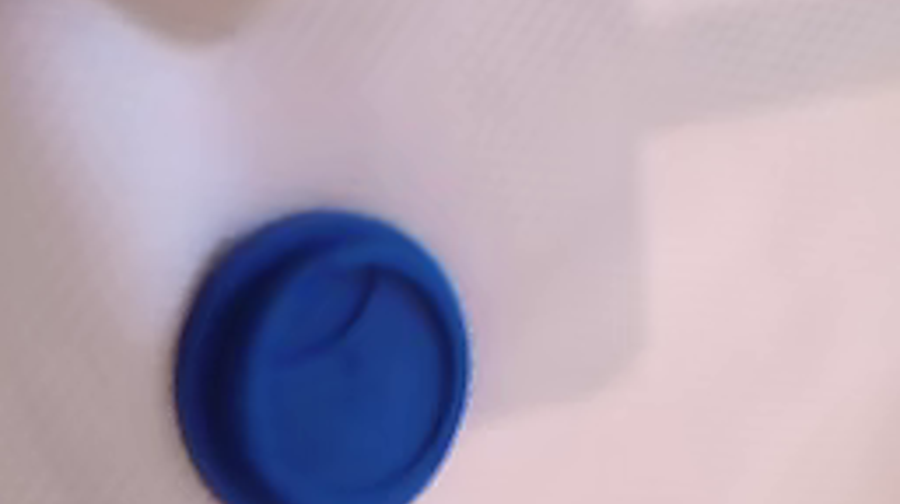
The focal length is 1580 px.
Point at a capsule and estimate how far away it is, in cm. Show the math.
Position in the image: (323, 372)
Edges: (173, 376), (471, 376)
Size in pixels = 471 - 173 = 298 px
True size ≈ 4.0 cm
Depth = focal length · true size / size in pixels = 1580 · 4.0 / 298 = 21.2 cm
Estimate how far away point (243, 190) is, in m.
0.208
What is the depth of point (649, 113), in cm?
22.7
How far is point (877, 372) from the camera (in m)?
0.245
